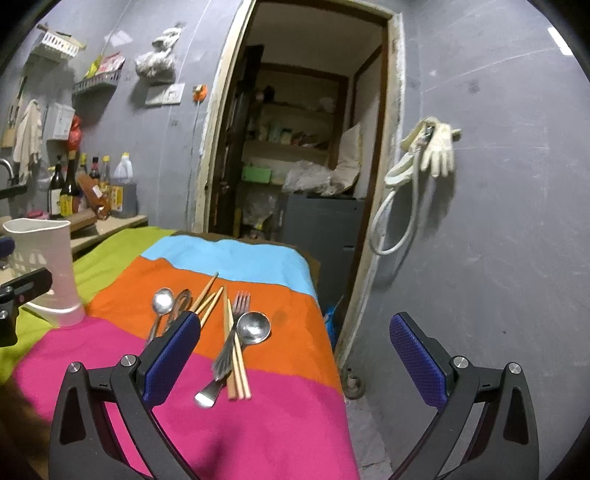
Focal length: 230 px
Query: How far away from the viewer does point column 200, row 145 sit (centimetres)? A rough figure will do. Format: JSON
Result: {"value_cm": 74}
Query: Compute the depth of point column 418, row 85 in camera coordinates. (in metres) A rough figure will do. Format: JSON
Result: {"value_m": 0.70}
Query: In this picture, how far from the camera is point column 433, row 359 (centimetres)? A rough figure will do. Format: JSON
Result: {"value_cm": 6}
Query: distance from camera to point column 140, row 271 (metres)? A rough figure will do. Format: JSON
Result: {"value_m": 0.34}
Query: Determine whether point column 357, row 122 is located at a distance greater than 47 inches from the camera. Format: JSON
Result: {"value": true}
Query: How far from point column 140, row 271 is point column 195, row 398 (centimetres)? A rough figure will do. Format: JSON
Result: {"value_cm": 28}
